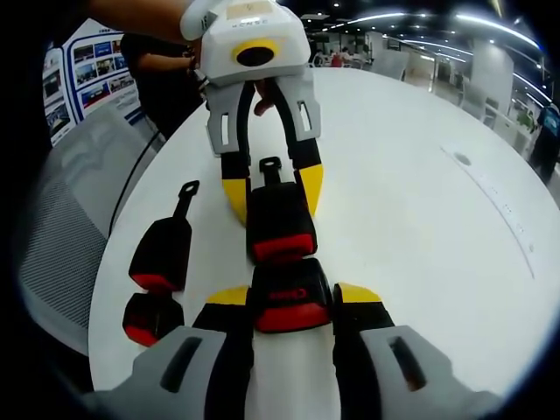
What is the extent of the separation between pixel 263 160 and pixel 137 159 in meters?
0.30

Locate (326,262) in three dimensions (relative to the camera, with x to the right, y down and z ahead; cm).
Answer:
(3.4, 4.3, 14.3)

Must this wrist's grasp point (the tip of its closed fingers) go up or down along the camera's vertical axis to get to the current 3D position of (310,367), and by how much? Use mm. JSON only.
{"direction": "down", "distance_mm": 43}

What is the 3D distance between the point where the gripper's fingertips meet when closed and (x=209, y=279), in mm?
70

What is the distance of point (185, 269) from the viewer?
0.461ft

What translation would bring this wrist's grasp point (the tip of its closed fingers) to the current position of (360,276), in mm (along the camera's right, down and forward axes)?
(55, -9, 5)

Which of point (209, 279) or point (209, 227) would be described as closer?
point (209, 279)

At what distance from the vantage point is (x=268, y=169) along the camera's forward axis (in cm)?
22.8

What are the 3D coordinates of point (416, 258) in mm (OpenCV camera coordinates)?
(117, 45, 131)

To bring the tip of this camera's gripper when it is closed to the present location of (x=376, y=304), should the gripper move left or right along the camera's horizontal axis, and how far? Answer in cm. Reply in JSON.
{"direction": "right", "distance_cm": 4.3}

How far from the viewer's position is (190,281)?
13.9 cm

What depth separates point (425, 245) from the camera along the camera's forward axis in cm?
13.7

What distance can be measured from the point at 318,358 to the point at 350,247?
0.10 metres

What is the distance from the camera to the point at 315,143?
0.493ft

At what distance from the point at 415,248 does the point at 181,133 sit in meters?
0.55

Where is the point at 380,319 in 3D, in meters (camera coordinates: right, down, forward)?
(0.044, 0.051, 0.066)

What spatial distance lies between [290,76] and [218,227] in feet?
0.52

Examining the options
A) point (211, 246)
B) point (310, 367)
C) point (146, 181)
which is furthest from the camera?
point (146, 181)

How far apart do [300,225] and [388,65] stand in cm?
165.0

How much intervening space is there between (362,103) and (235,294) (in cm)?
50.9

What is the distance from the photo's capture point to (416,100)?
461mm

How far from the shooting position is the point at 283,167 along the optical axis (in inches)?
9.33

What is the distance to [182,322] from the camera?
107 mm

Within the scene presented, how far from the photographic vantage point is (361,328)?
6.3 cm

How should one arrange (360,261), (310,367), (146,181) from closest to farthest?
(310,367)
(360,261)
(146,181)

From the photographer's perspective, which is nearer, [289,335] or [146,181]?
[289,335]

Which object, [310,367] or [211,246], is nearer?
[310,367]
